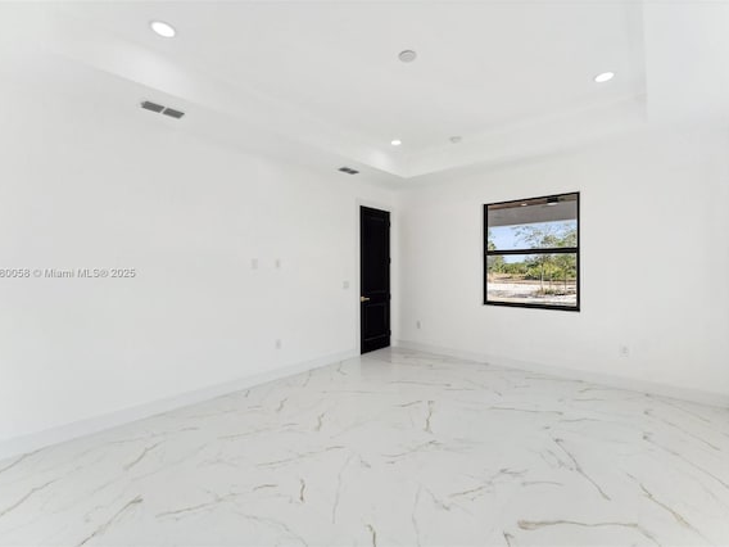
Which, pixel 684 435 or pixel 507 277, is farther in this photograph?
pixel 507 277

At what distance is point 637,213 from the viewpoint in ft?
12.2

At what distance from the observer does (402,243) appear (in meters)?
5.91

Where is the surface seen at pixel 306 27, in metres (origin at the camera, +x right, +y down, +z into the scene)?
(-0.38, -1.62, 2.51)

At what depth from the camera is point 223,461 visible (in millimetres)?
2549

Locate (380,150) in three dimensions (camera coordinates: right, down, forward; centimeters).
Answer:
(21, -155, 478)

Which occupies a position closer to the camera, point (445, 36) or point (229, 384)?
point (445, 36)

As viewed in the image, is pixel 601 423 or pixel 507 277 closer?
pixel 601 423

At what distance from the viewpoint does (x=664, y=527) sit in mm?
1789

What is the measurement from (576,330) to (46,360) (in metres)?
4.90

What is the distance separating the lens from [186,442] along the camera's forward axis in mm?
2848

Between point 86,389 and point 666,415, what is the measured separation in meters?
4.75

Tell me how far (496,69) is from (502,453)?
288 centimetres

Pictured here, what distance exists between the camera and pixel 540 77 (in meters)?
3.07

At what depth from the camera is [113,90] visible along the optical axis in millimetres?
2830

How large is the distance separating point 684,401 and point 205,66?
5078 millimetres

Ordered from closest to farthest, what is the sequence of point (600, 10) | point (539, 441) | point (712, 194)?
point (600, 10) → point (539, 441) → point (712, 194)

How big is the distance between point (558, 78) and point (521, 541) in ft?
10.8

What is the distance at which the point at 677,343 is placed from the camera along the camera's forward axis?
3523 mm

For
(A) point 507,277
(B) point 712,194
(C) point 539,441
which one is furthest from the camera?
(A) point 507,277

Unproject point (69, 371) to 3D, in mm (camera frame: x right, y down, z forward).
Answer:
(-2241, 749, 2997)

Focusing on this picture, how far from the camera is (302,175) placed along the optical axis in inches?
184

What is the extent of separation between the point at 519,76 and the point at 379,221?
117 inches
